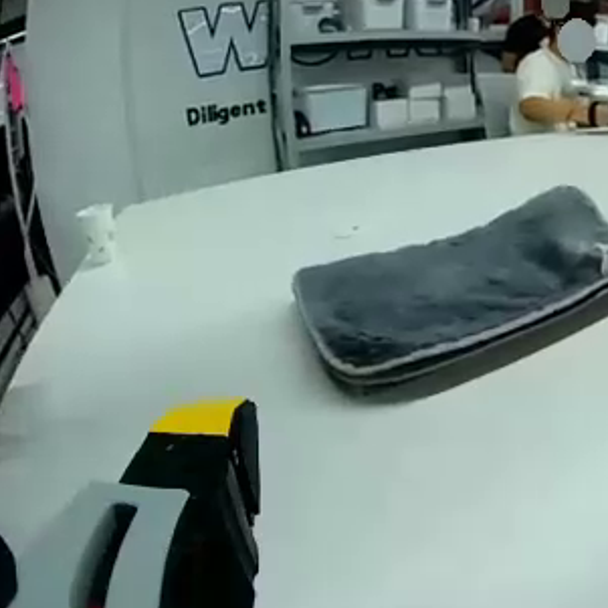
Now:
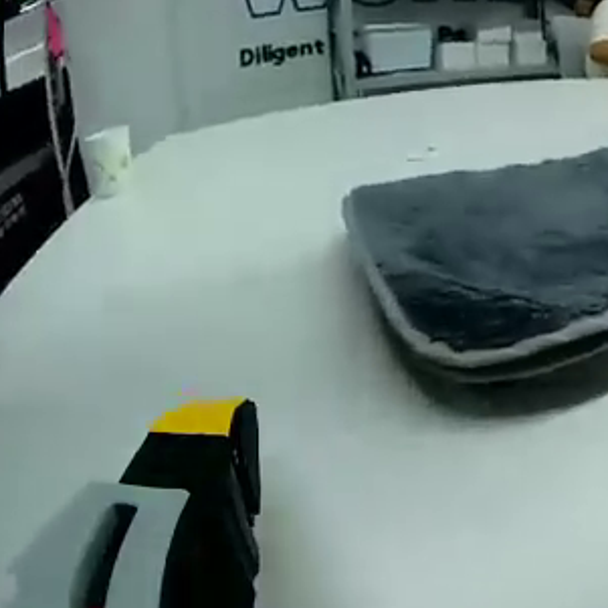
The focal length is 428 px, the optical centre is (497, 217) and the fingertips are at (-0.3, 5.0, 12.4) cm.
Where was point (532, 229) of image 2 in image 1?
[411, 294]
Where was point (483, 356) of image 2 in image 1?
[368, 369]
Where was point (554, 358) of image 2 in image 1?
[406, 370]
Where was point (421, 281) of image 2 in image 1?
[338, 331]
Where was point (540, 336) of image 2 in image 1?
[397, 358]
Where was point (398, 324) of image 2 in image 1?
[326, 356]
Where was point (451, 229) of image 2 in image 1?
[361, 295]
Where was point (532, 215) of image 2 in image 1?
[414, 284]
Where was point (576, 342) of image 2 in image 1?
[417, 362]
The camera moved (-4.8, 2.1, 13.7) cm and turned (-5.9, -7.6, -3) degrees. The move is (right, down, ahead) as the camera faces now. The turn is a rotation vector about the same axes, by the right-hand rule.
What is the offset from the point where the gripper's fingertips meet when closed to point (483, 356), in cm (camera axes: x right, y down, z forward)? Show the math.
Same point in image 1: (368, 369)
Lens distortion: too large to triangulate
Estimated depth ≈ 13.9 cm
Right of the camera ≈ -0.5 cm
Down from the camera ≈ 4.7 cm
From the fingertips = (right, down, depth) - fingertips = (-0.5, 4.7, 13.9) - (-0.3, 5.0, 12.4) = (-0.2, -0.3, 1.5) cm
Between the fingers? maybe
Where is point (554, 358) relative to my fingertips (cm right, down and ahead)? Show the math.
Same point in image 1: (406, 370)
Lens distortion: too large to triangulate
Estimated depth ≈ 14.7 cm
Right of the camera ≈ 2.1 cm
Down from the camera ≈ 5.1 cm
From the fingertips = (right, down, depth) - fingertips = (2.1, 5.1, 14.7) - (-0.3, 5.0, 12.4) = (2.4, 0.1, 2.3) cm
Between the fingers? no
